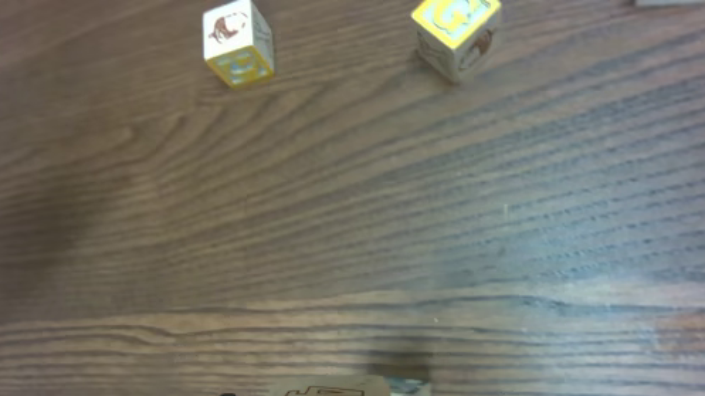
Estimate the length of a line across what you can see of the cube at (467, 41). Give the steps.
Actual size ≈ 3.8 cm
Opposite edges: (417, 41), (497, 41)
Apparent size = 497 - 417 = 80 px
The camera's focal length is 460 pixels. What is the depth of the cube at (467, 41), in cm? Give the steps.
Distance = focal length × actual size / apparent size = 460 × 3.8 / 80 = 21.9 cm
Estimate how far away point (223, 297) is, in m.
0.25
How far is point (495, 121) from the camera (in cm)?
22.3
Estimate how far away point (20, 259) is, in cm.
30.0
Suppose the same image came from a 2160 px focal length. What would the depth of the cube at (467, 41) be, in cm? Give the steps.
Distance = focal length × actual size / apparent size = 2160 × 3.8 / 80 = 102.6 cm
